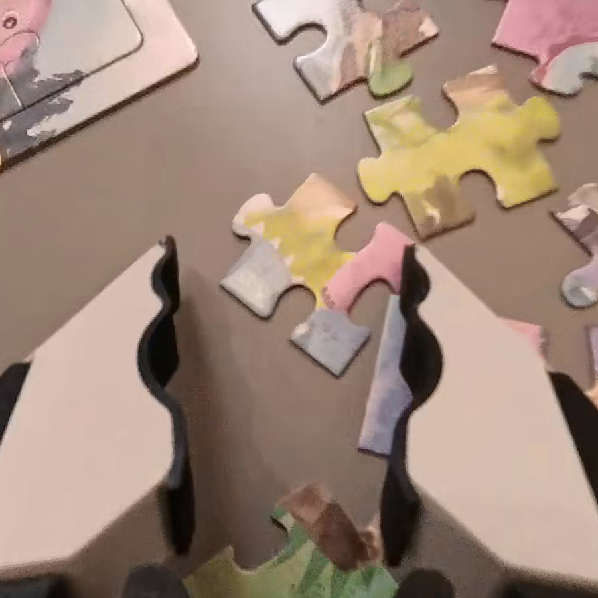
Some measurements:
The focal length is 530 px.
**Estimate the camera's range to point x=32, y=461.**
That's 7.4 centimeters.

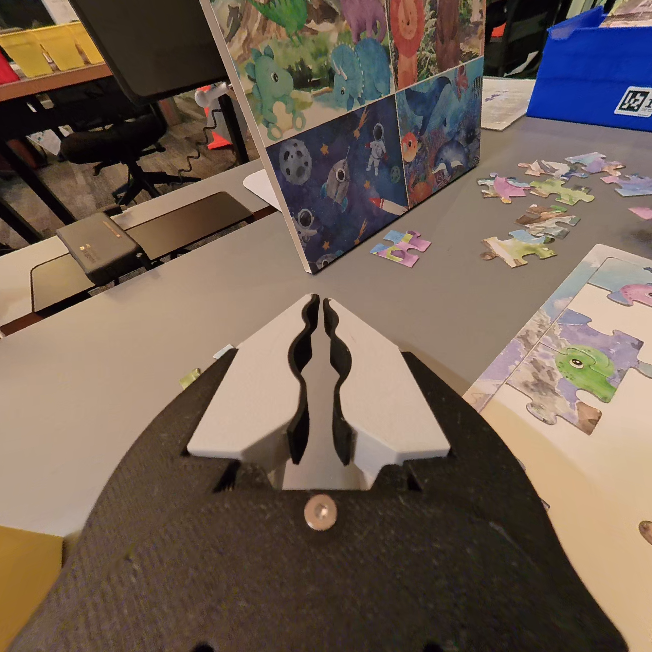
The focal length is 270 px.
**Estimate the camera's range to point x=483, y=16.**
That's 28.7 centimeters.

